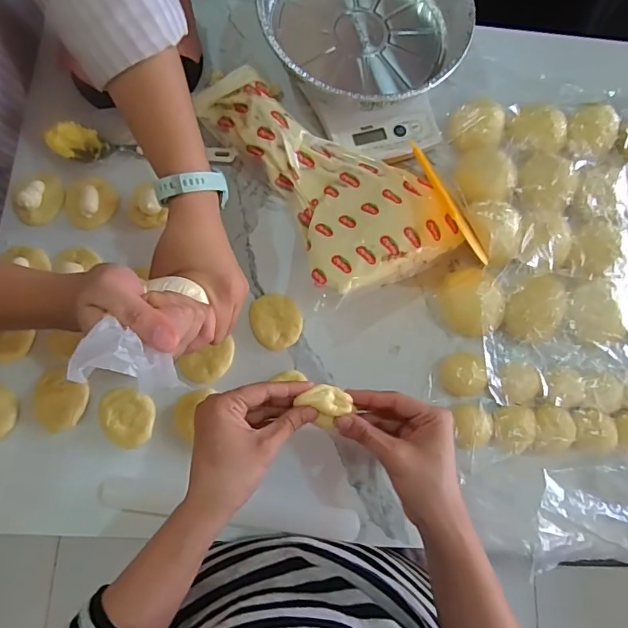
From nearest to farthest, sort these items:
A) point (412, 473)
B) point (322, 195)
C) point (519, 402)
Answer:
1. point (412, 473)
2. point (519, 402)
3. point (322, 195)

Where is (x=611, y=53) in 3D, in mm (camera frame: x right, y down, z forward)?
(380, -333, 596)

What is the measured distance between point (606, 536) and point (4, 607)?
125.4cm

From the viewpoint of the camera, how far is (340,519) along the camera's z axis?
425 millimetres

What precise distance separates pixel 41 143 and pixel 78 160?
4.3cm

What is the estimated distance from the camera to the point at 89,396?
17.34 inches

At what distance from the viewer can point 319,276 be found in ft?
1.440

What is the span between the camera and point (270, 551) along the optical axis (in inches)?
14.35

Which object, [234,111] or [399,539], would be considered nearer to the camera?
[399,539]

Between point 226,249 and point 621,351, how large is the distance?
1.265 ft

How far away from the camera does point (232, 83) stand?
0.487m

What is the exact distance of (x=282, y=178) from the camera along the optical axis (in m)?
0.489

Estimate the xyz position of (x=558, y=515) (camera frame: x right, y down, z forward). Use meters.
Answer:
(0.203, 0.168, 0.388)

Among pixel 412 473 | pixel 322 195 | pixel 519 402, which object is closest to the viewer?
pixel 412 473

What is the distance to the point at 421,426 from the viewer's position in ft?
1.183

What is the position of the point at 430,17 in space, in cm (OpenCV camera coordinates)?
(12.8, -32.6, 51.3)

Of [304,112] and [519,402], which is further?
[304,112]

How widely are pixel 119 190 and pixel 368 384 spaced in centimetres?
32.7

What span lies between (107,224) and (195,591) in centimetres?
34.9

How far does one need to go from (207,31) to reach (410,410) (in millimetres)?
477

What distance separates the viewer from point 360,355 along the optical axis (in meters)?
0.474

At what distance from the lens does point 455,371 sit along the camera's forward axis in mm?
455

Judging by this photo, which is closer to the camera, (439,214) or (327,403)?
(327,403)
